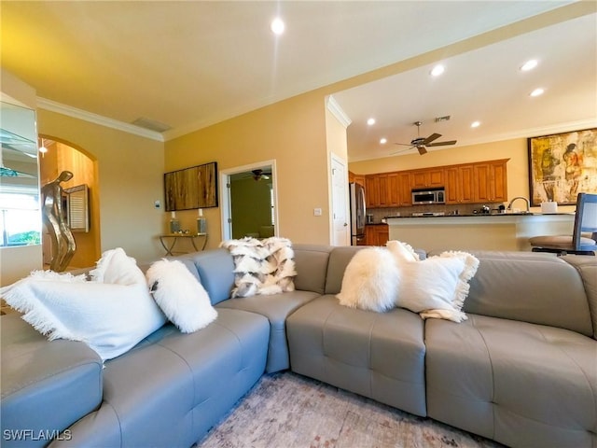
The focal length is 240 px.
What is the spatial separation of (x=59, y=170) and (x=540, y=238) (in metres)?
9.38

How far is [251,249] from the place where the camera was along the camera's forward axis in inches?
86.4

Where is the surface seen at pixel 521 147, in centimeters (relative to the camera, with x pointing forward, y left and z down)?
(534, -498, -169)

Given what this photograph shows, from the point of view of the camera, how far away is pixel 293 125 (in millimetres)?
3711

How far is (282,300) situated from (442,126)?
4.94m

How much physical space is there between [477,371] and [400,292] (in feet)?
1.84

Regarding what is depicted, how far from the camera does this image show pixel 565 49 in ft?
8.64

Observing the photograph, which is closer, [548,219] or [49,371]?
[49,371]

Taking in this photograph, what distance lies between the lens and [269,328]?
5.12 feet

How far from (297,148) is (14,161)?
10.6 feet

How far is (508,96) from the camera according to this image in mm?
3689

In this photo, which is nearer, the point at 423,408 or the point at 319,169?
the point at 423,408

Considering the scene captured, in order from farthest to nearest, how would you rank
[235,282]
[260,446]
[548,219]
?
[548,219]
[235,282]
[260,446]

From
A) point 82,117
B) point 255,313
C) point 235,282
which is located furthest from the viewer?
point 82,117

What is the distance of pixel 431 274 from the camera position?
1516mm

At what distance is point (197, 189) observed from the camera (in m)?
4.79

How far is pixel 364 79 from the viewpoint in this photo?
3143 millimetres

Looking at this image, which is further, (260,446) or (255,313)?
(255,313)

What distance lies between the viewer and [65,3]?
2.16 metres

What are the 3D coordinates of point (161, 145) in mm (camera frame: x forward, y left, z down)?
(5355, 3052, -1761)

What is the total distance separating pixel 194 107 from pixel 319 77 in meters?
2.23

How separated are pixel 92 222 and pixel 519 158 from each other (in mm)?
9025

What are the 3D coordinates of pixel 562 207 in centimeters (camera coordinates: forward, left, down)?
(503, -553, -34)
